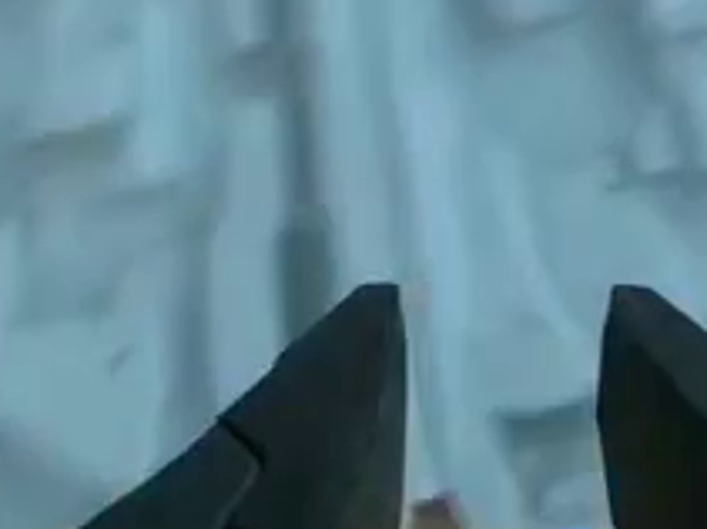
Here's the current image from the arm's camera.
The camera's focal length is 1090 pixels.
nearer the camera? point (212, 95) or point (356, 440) point (356, 440)
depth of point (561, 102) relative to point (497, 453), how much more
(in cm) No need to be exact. 4cm
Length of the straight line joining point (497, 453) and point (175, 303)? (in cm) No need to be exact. 8cm
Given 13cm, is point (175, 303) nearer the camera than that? no
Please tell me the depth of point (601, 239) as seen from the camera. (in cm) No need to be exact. 23cm
